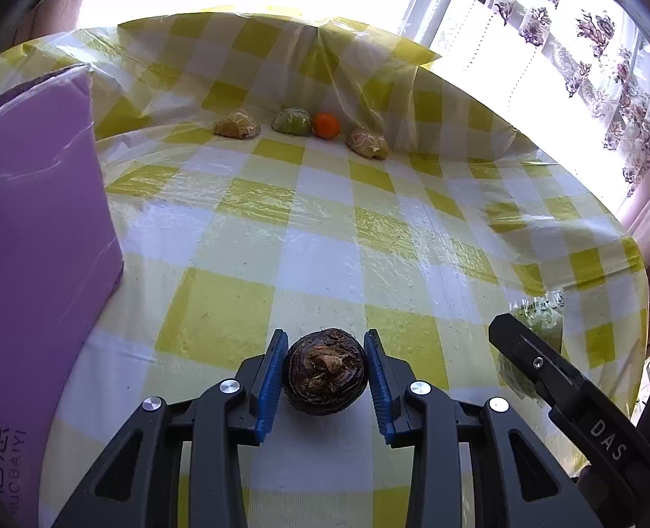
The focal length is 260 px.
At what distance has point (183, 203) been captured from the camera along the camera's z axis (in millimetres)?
182

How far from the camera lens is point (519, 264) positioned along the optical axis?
0.966 feet

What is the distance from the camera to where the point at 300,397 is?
0.096 metres

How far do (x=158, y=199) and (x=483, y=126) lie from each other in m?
0.508

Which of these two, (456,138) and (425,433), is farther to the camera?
(456,138)

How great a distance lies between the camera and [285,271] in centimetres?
16.7

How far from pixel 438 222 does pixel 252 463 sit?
0.954 ft

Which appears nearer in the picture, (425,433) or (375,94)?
(425,433)

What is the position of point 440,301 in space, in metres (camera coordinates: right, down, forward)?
(0.091, 0.029, 0.193)

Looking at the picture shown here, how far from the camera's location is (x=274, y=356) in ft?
0.317

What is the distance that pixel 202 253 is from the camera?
0.513 ft

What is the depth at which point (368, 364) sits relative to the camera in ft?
0.328

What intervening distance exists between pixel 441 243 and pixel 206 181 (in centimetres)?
23.3

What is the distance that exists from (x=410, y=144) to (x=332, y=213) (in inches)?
10.87

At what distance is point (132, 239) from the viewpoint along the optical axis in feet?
0.475

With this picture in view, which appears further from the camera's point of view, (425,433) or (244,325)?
(244,325)

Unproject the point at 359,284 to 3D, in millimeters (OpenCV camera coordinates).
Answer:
(24, 14, 179)

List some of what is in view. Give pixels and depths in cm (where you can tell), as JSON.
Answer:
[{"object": "bench", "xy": [309, 255], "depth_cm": 18.4}, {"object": "wrapped green fruit", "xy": [292, 122], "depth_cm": 32.2}, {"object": "dark brown round fruit", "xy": [326, 377], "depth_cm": 9.5}, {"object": "purple box", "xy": [39, 246]}, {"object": "wrapped tan fruit", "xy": [237, 125], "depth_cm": 27.6}]
